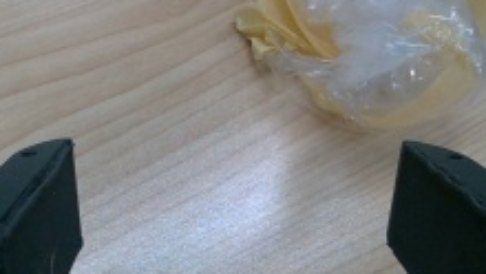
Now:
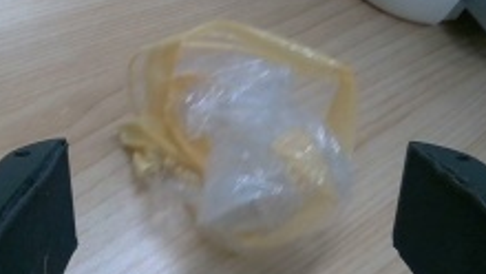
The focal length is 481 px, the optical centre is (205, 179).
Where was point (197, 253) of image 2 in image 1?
[319, 132]
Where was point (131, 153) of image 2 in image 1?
[248, 38]
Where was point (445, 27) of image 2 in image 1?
out of view
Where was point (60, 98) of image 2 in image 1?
out of view
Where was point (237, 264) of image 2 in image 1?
[358, 147]
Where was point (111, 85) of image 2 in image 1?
out of view
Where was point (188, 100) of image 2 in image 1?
out of view
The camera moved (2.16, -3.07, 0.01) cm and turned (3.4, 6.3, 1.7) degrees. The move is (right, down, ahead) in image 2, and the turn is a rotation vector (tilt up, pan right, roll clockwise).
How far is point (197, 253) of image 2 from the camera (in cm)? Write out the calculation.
In image 1: (319, 132)
Lens distortion: small
Without the rotation = (319, 132) rotated by (-3.4, -6.3, -1.7) degrees = (263, 159)
Shift in y = 159 − 253 = -94 px
Pixels from centre = 159 − 179 = -20 px
Depth = (focal length × move down − pixels from centre × move ahead) / shift = (481 × (-3.07) − (-20) × 0.01) / (-94) = (-1476.67 − (-0.2)) / (-94) = -1476.47 / (-94) = 15.7 cm
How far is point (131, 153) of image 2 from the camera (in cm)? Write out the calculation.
In image 1: (248, 38)
Lens distortion: small
Without the rotation = (248, 38) rotated by (-3.4, -6.3, -1.7) degrees = (191, 69)
Shift in y = 69 − 153 = -84 px
Pixels from centre = 69 − 179 = -110 px
Depth = (focal length × move down − pixels from centre × move ahead) / shift = (481 × (-3.07) − (-110) × 0.01) / (-84) = (-1476.67 − (-1.1)) / (-84) = -1475.57 / (-84) = 17.6 cm
